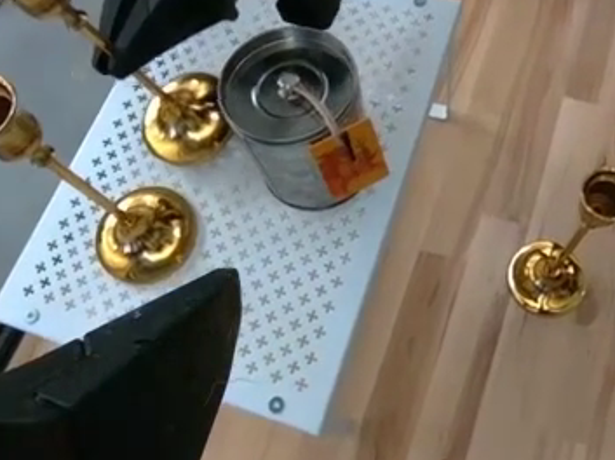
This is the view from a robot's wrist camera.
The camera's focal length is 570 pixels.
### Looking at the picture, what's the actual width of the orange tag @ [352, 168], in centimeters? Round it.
3 cm

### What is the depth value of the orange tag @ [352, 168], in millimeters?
311 mm

